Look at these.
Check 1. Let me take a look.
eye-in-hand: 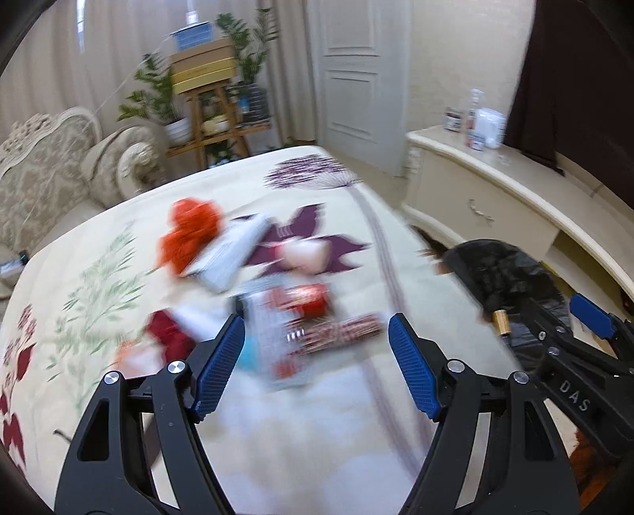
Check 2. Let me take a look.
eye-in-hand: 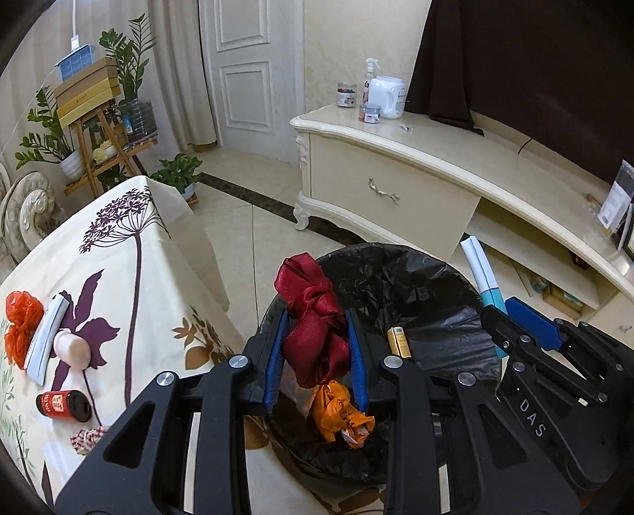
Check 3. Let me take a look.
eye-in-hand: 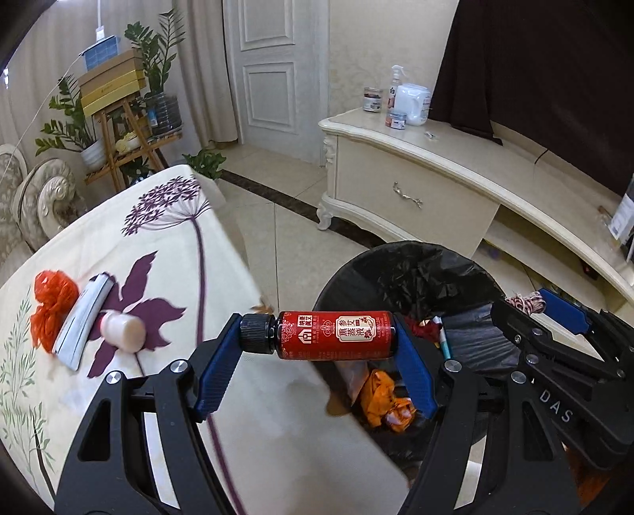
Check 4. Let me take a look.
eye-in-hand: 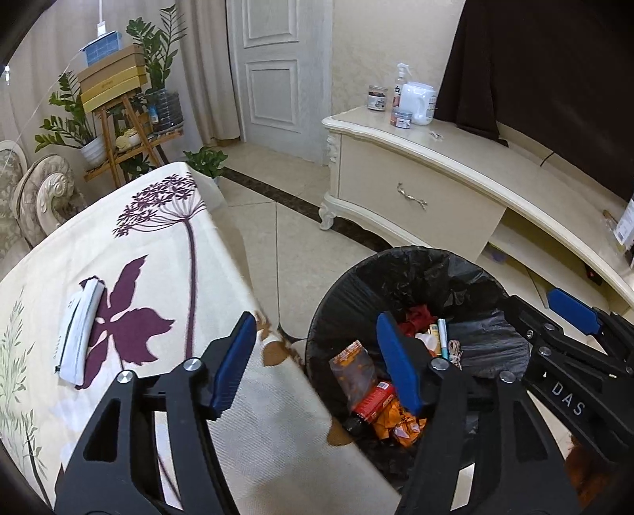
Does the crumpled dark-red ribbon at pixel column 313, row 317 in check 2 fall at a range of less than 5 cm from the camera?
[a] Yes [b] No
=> b
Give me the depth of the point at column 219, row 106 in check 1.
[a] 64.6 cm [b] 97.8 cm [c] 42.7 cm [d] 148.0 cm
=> b
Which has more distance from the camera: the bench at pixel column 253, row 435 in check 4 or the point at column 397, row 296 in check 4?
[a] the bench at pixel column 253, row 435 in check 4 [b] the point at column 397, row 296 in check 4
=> b
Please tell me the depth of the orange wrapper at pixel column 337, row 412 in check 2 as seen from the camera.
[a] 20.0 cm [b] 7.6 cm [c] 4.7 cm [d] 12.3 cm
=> a
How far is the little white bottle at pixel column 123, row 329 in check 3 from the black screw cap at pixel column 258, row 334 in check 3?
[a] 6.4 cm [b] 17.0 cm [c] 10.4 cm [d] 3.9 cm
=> c
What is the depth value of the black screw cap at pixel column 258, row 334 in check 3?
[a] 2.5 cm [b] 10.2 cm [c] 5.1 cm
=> b
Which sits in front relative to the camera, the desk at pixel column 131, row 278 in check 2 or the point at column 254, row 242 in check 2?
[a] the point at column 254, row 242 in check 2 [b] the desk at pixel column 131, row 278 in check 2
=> b
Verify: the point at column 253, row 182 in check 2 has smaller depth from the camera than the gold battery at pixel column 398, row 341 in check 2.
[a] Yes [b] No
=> b
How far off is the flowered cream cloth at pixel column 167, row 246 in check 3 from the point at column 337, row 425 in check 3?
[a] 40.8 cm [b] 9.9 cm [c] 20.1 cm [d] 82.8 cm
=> c
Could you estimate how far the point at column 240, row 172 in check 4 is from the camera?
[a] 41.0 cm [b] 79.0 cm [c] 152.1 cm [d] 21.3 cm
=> c
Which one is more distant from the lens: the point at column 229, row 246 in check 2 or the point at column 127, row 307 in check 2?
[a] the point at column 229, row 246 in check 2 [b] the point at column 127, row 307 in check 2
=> a
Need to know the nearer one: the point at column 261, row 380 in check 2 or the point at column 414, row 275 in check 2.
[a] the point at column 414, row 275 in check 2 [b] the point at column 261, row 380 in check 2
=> b
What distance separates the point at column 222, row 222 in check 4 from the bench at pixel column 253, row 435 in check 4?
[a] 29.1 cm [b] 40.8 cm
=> b
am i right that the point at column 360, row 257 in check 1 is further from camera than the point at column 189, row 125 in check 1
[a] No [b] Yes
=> a
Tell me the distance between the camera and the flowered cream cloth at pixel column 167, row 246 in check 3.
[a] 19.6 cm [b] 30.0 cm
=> a
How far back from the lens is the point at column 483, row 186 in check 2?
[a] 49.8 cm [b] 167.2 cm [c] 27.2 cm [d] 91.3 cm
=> a
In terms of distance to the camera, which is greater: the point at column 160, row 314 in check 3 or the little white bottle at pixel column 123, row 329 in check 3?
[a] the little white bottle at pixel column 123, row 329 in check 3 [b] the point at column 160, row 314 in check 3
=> b
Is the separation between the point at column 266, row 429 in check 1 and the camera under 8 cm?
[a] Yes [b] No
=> b
